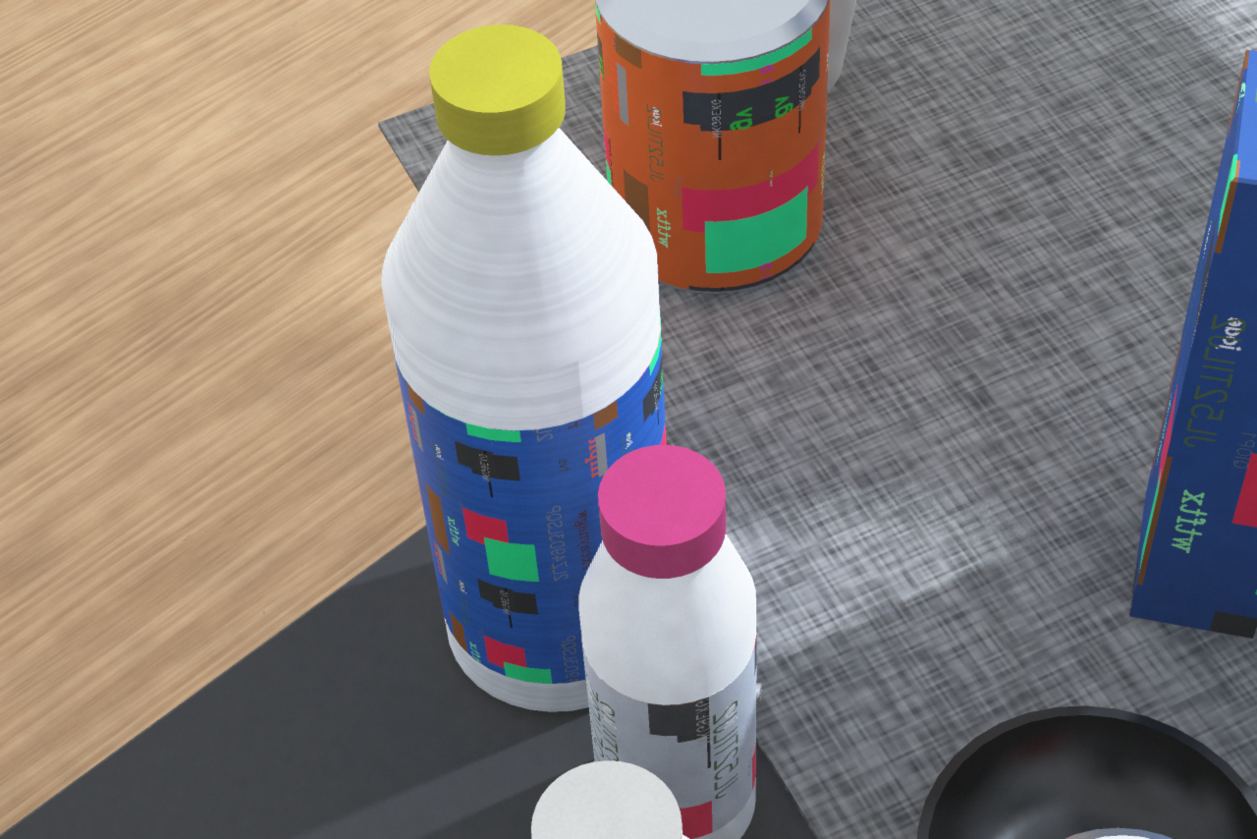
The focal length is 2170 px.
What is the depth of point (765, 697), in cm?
63.4
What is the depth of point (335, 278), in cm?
163.0
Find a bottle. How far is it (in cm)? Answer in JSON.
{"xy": [519, 361], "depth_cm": 51.7}
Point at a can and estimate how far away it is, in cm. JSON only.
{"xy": [718, 132], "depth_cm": 67.6}
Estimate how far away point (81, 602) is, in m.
1.448
